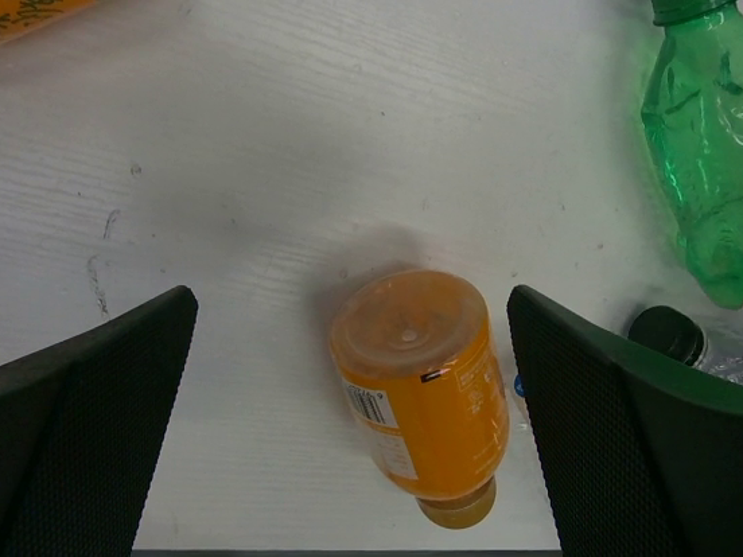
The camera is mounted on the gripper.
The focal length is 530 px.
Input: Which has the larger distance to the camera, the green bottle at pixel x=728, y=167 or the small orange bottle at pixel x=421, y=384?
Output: green bottle
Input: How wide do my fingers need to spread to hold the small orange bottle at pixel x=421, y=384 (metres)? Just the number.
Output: 0.06
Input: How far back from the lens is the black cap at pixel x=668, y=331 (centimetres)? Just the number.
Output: 26
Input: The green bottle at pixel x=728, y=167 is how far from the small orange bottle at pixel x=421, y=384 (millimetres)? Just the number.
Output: 163
